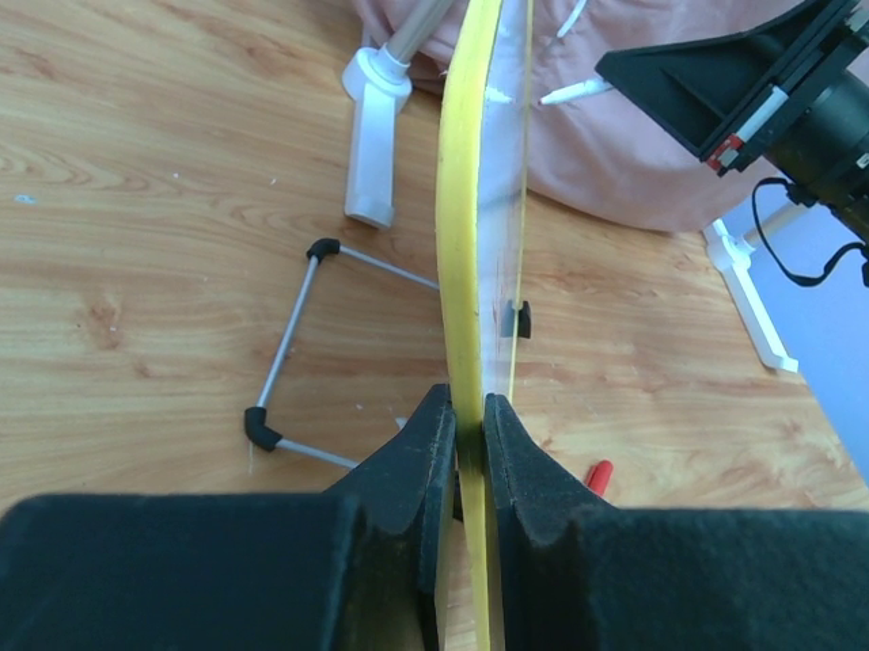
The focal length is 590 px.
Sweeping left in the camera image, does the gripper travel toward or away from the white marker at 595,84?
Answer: Away from
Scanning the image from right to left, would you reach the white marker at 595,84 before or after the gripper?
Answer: Before
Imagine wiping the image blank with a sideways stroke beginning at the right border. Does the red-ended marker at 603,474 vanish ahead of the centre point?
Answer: Yes
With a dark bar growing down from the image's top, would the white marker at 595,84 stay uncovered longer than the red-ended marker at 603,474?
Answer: No
